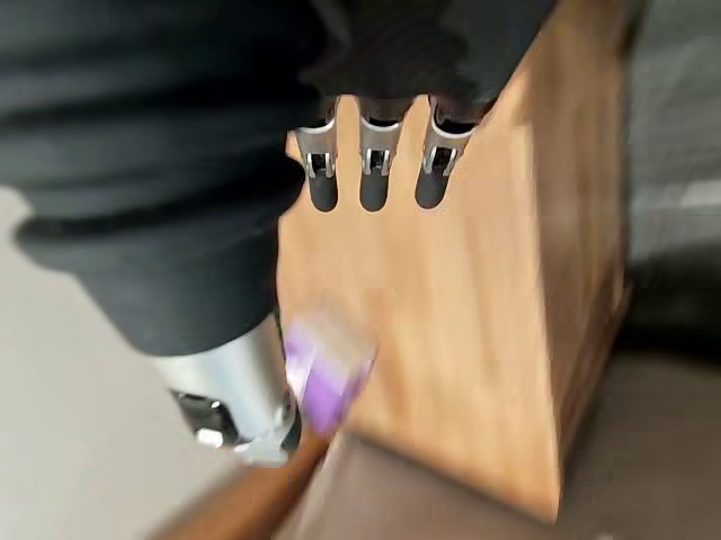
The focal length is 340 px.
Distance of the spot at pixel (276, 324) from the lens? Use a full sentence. From the lens, the spot at pixel (276, 324) is about 84 mm away.
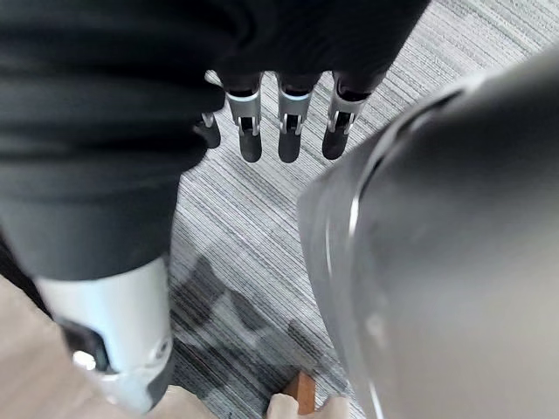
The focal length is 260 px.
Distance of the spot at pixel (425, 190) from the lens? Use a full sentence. From the lens, the spot at pixel (425, 190) is about 96 mm away.
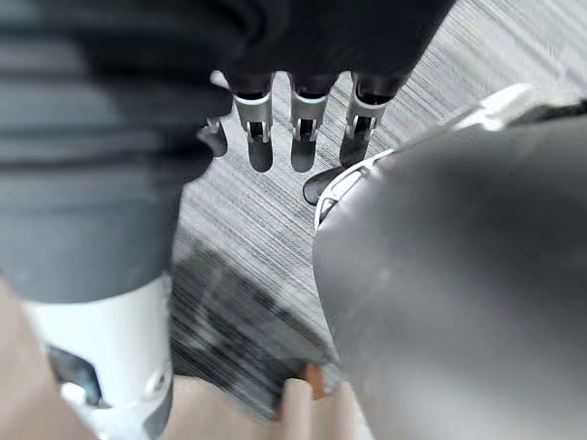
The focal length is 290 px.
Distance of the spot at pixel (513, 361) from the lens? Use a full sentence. From the lens, the spot at pixel (513, 361) is about 68 mm away.
